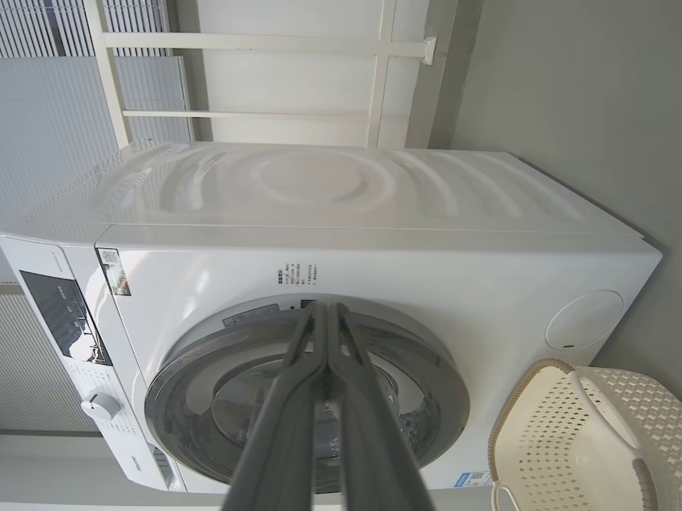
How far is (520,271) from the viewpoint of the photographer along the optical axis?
16.13 inches

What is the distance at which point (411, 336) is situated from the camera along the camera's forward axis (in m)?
0.395

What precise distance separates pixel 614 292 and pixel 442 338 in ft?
0.695

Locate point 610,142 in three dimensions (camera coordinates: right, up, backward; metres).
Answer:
(0.386, 0.163, -0.513)

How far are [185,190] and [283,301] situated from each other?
0.734 feet

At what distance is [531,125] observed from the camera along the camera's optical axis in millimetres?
684

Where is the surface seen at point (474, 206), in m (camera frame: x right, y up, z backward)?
(0.181, 0.067, -0.486)

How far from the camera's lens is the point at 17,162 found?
3.369 ft

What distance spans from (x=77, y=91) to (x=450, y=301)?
1167 millimetres

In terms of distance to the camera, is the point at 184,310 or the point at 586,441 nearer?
the point at 184,310

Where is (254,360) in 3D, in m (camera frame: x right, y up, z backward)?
(-0.105, -0.127, -0.415)

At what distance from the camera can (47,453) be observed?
1608 millimetres

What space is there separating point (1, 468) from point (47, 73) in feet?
6.161

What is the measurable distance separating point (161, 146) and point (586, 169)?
2.399ft

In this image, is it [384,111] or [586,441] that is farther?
[384,111]

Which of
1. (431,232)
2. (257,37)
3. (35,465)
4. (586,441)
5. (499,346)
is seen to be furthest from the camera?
(35,465)

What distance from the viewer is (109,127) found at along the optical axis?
99.8cm

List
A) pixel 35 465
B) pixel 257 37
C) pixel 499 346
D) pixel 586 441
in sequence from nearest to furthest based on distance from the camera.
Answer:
pixel 499 346 → pixel 586 441 → pixel 257 37 → pixel 35 465

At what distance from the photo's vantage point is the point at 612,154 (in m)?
0.511

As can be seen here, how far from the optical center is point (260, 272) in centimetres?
38.6

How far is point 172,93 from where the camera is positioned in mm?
982
